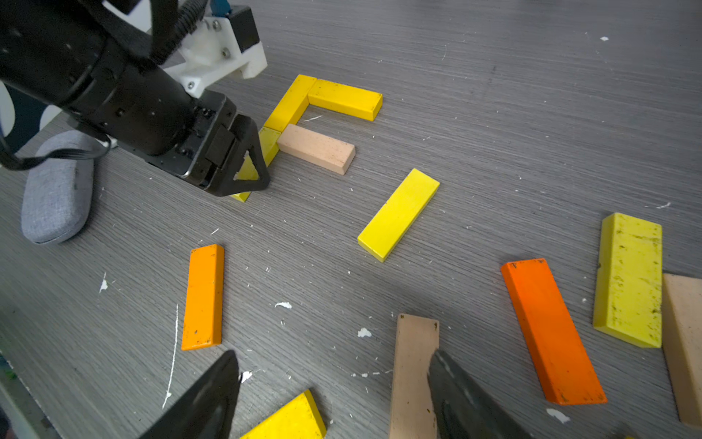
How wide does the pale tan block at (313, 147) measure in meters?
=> 0.032 m.
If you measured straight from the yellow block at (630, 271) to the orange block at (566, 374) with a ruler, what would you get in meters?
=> 0.087 m.
